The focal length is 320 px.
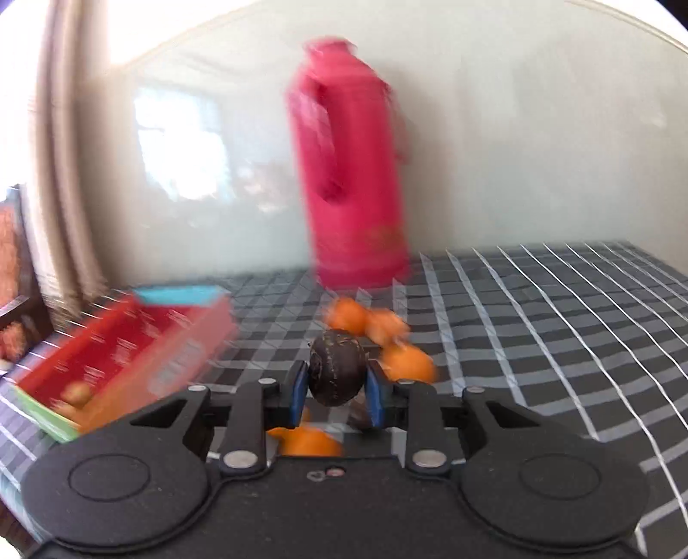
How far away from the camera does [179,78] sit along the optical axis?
0.48 meters

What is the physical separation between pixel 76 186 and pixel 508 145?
0.90 meters

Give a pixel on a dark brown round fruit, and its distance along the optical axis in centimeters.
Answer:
(336,373), 11.8 centimeters

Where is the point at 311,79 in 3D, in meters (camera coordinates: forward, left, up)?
(0.310, 0.028, 0.244)

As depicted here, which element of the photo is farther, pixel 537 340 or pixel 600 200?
pixel 600 200

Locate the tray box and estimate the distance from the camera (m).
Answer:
[129, 344], 0.360 m

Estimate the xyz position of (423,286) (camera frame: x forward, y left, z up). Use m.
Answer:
(0.412, -0.116, 0.007)

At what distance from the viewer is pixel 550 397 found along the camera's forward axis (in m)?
0.19

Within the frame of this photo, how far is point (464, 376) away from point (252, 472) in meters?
0.22

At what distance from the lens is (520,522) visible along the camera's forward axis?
35 millimetres

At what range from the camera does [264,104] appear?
487mm

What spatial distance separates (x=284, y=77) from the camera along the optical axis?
46.4 cm

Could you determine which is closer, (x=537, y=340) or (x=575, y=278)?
(x=537, y=340)

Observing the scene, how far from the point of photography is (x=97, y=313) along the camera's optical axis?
0.50 m

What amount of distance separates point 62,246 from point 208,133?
17.20 inches

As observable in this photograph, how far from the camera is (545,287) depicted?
350 mm

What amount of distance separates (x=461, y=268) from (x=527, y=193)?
20.7 centimetres

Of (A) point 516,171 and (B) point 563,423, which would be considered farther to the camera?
(A) point 516,171

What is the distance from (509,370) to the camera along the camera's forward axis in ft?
0.76

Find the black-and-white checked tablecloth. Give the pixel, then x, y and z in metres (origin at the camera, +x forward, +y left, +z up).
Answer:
[538, 327], at (0.276, -0.205, -0.036)
